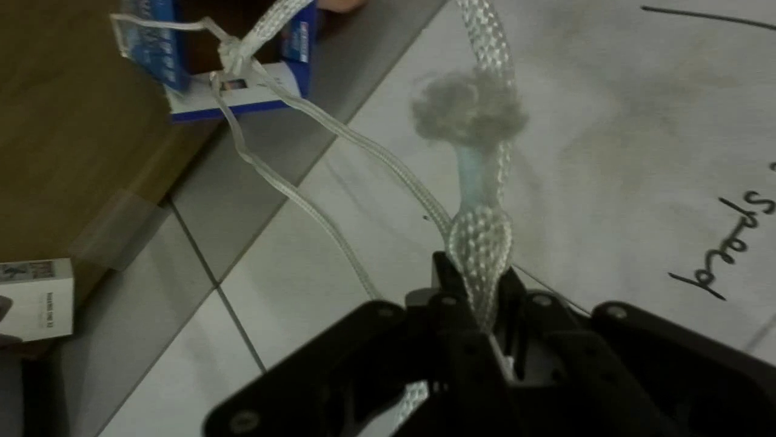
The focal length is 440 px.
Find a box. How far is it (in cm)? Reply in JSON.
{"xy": [36, 281], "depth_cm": 66.0}
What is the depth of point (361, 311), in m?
0.12
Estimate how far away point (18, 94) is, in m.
0.58
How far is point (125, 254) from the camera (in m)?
0.78
